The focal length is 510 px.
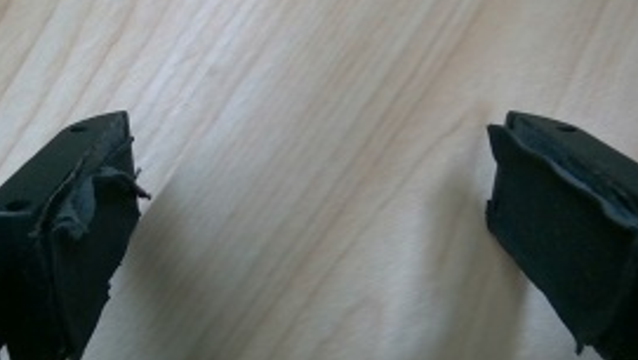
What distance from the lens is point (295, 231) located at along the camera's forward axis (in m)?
0.103

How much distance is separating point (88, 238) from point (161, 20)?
0.226 feet

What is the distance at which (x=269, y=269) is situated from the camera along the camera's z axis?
10.0 cm

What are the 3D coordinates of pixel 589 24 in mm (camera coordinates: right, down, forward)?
(64, -37, 124)

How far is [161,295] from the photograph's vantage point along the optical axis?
97 mm

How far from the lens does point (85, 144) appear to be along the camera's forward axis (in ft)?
0.244

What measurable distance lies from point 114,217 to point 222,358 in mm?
33

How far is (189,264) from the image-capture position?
9.9 centimetres

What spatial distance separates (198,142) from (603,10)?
101mm

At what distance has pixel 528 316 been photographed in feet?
0.326

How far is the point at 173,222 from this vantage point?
10.2cm

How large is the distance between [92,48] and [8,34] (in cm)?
2.2

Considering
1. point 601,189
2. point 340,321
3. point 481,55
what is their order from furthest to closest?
1. point 481,55
2. point 340,321
3. point 601,189

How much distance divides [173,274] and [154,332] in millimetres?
11

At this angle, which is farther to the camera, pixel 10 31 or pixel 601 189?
pixel 10 31

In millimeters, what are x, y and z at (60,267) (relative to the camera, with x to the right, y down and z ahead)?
(-32, 11, 61)

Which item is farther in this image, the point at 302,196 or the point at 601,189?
the point at 302,196

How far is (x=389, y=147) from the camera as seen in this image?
0.110 meters

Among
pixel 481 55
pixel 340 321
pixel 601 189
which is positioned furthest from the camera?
pixel 481 55

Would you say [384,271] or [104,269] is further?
[384,271]

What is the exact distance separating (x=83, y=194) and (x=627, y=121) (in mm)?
111

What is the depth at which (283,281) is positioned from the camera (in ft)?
0.325

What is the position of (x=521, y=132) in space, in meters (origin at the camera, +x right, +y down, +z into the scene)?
(0.032, -0.008, 0.083)
